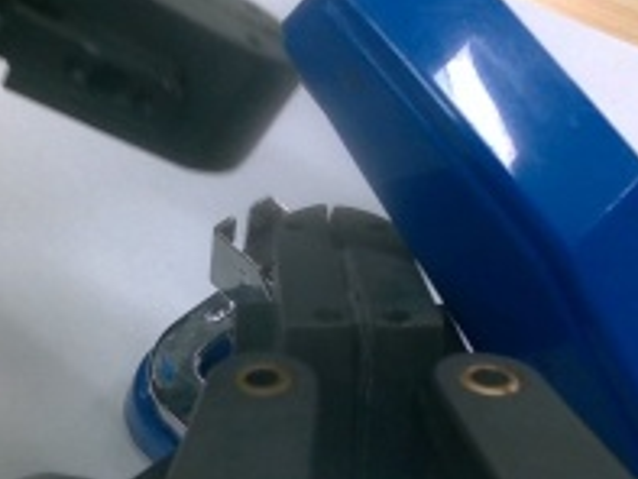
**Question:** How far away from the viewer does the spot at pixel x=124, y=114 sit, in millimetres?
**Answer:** ~99 millimetres

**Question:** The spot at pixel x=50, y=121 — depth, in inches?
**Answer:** ~8.1 inches

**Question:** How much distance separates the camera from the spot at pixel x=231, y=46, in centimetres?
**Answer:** ~9.5 centimetres

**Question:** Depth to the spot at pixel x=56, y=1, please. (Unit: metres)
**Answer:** ~0.089 metres

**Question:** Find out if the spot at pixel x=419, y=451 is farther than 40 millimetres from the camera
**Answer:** yes

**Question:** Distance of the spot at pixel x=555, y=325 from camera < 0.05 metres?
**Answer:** no

